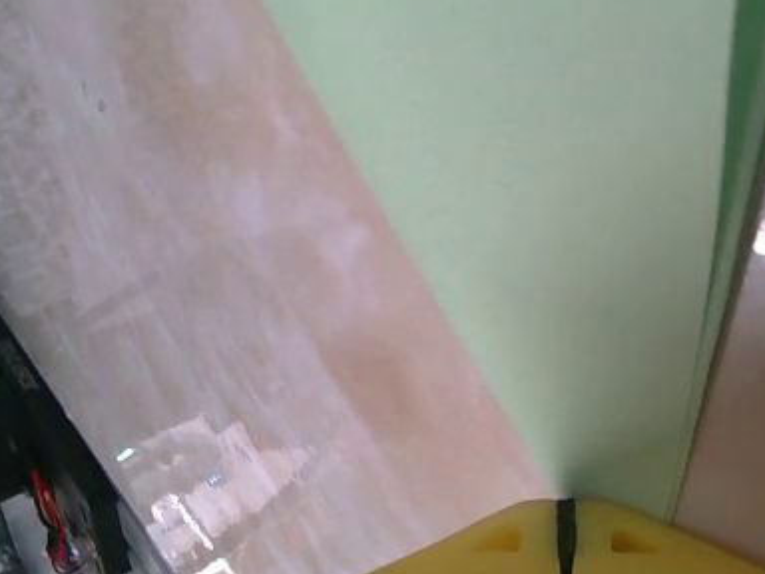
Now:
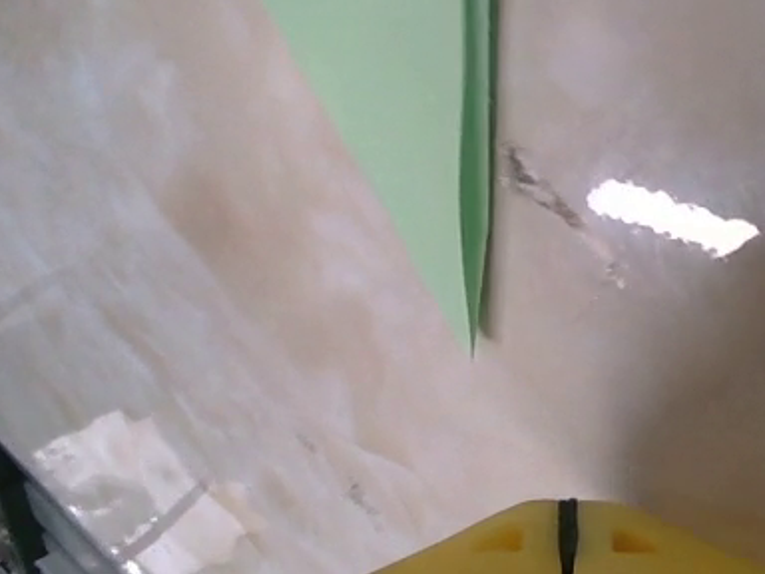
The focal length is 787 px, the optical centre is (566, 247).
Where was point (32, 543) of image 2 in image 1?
[118, 558]
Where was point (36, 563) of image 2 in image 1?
out of view
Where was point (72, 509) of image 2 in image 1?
[163, 550]
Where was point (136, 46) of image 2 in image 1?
[324, 195]
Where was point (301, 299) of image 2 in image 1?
hidden
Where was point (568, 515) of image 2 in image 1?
on the gripper
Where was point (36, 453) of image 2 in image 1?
[134, 487]
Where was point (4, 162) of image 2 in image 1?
[145, 234]
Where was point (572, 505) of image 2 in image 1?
on the gripper
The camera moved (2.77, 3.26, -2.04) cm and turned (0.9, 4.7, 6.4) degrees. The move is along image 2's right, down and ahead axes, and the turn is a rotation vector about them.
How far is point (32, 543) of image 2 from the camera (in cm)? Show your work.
Same point in image 1: (118, 558)
Lens distortion: small
Corrected for the turn = (118, 558) rotated by (-0.9, -4.7, -6.4) degrees = (66, 643)
Shift in y = 643 − 543 = 100 px
Pixels from centre = 643 − 247 = 396 px
Depth = (focal length × move down − pixels from centre × move ahead) / shift = (787 × 3.26 − 396 × (-2.04)) / 100 = (2565.62 − (-807.84)) / 100 = 3373.46 / 100 = 33.7 cm
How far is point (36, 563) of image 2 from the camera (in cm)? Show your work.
Same point in image 1: out of view, so can't triangulate
Depth ≈ 33.5 cm
